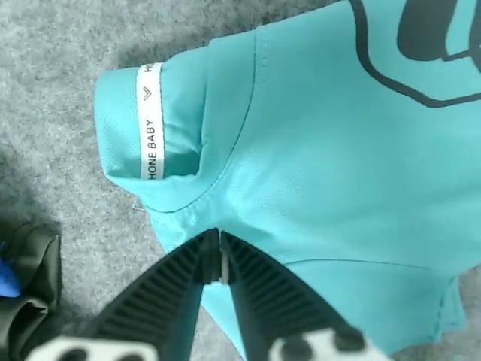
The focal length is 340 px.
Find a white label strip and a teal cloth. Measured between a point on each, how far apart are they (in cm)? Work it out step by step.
White label strip: pixel (150, 120), depth ≈ 14.4 cm
Teal cloth: pixel (338, 165), depth ≈ 15.5 cm
Difference across the image ≈ 8.5 cm
Depth difference = 15.5 − 14.4 = 1.1 cm
Distance = √(difference across the image² + depth difference²) = √(8.5² + 1.1²) = 8.6 cm
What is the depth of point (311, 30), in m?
0.142
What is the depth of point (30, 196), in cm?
18.6
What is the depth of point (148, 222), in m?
0.188
